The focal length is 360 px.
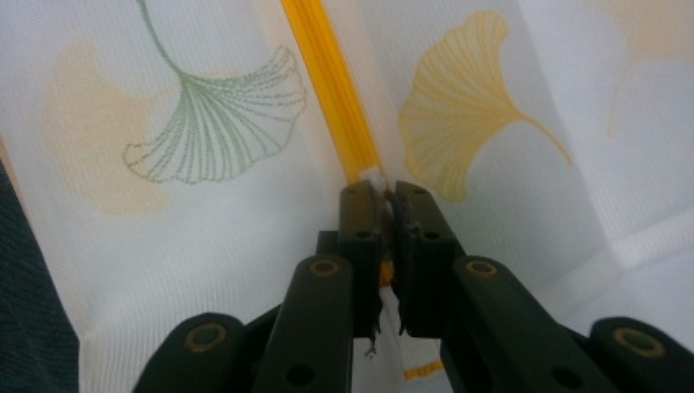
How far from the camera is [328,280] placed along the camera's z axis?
67 mm

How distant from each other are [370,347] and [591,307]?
0.085 meters

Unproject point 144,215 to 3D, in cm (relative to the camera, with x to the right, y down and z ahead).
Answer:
(-6.4, 0.6, 11.3)

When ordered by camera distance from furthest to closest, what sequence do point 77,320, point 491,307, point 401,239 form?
1. point 77,320
2. point 401,239
3. point 491,307

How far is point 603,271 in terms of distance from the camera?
124mm

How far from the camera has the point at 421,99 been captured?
0.400ft

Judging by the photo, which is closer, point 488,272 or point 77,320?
point 488,272

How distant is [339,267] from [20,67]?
122mm

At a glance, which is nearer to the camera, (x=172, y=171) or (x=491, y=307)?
(x=491, y=307)

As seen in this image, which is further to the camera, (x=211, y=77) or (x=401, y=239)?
(x=211, y=77)

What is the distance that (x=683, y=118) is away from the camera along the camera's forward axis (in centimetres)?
12.4

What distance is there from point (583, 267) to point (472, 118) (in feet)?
0.213

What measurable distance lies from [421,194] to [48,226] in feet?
0.376

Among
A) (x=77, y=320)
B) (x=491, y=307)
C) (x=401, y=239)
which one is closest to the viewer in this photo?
(x=491, y=307)

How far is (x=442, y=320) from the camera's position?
77 millimetres

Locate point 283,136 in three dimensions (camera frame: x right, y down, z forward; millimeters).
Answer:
(-20, -20, 117)

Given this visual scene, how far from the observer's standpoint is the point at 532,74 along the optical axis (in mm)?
123

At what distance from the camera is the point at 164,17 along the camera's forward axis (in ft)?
0.377

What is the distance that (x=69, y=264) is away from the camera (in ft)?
0.362

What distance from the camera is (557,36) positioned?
123mm

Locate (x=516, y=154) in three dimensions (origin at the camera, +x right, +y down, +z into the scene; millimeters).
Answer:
(59, -15, 122)

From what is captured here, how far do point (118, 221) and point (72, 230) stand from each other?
14 mm

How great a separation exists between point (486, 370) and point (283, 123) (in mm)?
90
